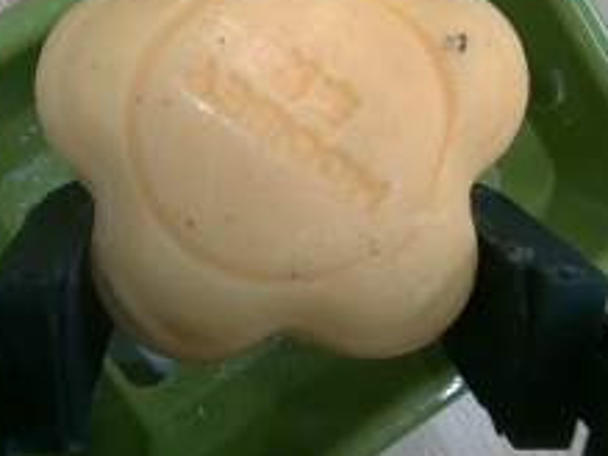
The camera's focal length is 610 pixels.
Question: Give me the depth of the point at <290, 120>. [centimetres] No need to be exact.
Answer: I'd say 6 centimetres.

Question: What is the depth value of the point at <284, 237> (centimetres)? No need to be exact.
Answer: I'd say 6 centimetres.

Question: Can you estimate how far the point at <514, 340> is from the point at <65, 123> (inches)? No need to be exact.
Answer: ~2 inches

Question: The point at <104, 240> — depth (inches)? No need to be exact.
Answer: Its depth is about 3 inches.

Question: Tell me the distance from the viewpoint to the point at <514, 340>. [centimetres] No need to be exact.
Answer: It's roughly 8 centimetres from the lens.

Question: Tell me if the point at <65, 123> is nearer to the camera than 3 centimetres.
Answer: No

